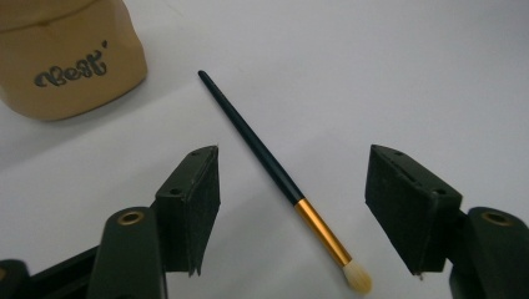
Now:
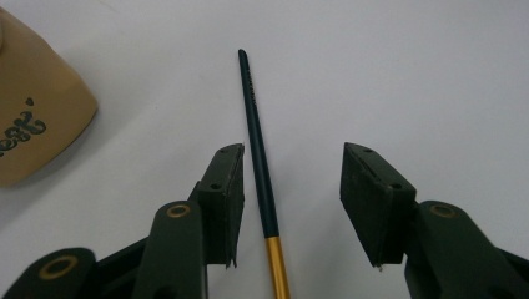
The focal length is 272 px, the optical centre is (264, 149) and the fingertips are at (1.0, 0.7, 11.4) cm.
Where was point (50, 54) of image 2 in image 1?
[129, 18]
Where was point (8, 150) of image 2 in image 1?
[71, 79]
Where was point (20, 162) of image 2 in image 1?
[75, 96]
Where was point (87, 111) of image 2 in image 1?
[138, 75]
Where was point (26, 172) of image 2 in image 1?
[76, 108]
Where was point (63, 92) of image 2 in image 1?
[128, 48]
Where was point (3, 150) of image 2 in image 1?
[67, 78]
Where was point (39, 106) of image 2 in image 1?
[109, 50]
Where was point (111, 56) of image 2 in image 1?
[168, 42]
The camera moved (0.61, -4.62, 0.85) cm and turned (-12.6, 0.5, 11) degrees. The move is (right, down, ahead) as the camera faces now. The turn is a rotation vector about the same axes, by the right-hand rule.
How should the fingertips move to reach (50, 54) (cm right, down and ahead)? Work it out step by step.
In image 1: (129, 18)
Lens distortion: small
Without the rotation = (129, 18) rotated by (12.6, -0.5, -11) degrees = (76, -32)
Disparity in y = -32 − 54 = -86 px
Pixels from centre = -32 − 149 = -181 px
Depth = (focal length × move down − pixels from centre × move ahead) / disparity = (272 × (-4.62) − (-181) × 0.85) / (-86) = (-1256.64 − (-153.85)) / (-86) = -1102.79 / (-86) = 12.8 cm
Right of the camera ≈ -10.2 cm
Down from the camera ≈ -4.6 cm
Offset = (right, down, depth) − fingertips = (-10.2, -4.6, 12.8) − (1.0, 0.7, 11.4) = (-11.2, -5.3, 1.4) cm
Between the fingers? no
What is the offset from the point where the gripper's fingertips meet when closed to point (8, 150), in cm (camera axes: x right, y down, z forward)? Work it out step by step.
In image 1: (71, 79)
Lens distortion: small
Without the rotation = (71, 79) rotated by (12.6, -0.5, -11) degrees = (37, 53)
Disparity in y = 53 − 150 = -97 px
Pixels from centre = 53 − 149 = -96 px
Depth = (focal length × move down − pixels from centre × move ahead) / disparity = (272 × (-4.62) − (-96) × 0.85) / (-97) = (-1256.64 − (-81.6)) / (-97) = -1175.04 / (-97) = 12.1 cm
Right of the camera ≈ -11.6 cm
Down from the camera ≈ 0.0 cm
Offset = (right, down, depth) − fingertips = (-11.6, 0.0, 12.1) − (1.0, 0.7, 11.4) = (-12.6, -0.7, 0.7) cm
Between the fingers? no
